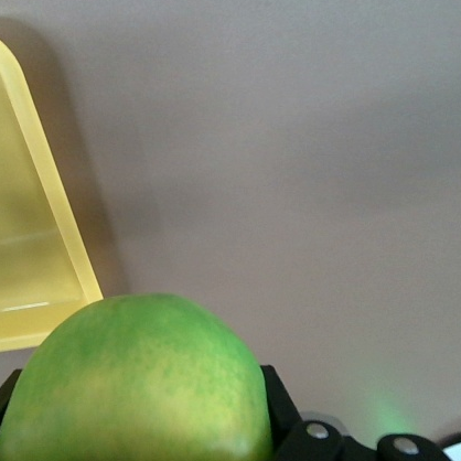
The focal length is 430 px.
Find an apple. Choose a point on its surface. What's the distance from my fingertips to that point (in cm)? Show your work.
Where the fingertips would meet: at (144, 378), depth ~ 16.4 cm
Apple: at (141, 393), depth ~ 9.9 cm
Forward = object depth - fingertip depth = 9.9 - 16.4 = -6.5 cm
Right of the fingertips ~ 0.4 cm
Down from the fingertips ~ -2.0 cm
Total distance = sqrt(forward**2 + right**2 + down**2) = sqrt((-6.5)**2 + 0.4**2 + (-2.0)**2) = 6.8 cm
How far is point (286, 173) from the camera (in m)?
0.331
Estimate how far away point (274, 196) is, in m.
0.341
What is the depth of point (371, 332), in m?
0.414
